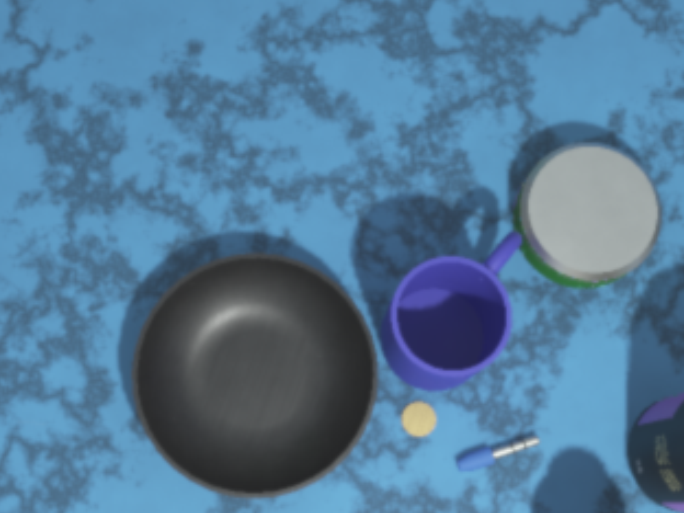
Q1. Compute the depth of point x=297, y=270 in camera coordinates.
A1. about 0.697 m

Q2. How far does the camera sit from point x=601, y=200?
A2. about 0.705 m

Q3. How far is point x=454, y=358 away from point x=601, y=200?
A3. about 0.128 m

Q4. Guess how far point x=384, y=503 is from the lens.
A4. about 0.698 m

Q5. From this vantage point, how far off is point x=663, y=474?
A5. about 0.644 m

